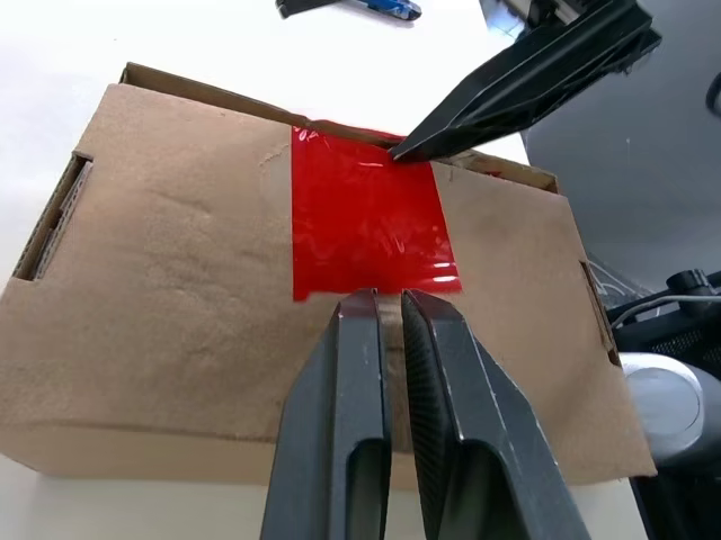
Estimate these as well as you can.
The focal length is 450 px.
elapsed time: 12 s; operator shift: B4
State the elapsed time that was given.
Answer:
The elapsed time is 12 s.
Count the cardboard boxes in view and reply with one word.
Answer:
One
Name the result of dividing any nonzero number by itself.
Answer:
It is always one
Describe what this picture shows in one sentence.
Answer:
A brown cardboard box with shiny red tape on it sits on a white surface, with dark gripper jaws in the foreground and another black tool touching the tape's far edge.
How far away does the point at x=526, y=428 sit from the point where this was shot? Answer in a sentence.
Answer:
The point at x=526, y=428 sits about 0.062 metres away.
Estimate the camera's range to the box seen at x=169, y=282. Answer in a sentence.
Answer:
It's about 0.097 metres away.
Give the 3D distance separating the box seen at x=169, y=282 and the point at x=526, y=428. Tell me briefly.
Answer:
roughly 0.076 metres
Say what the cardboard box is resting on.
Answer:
A white surface
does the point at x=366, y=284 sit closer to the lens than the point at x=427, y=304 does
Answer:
No.
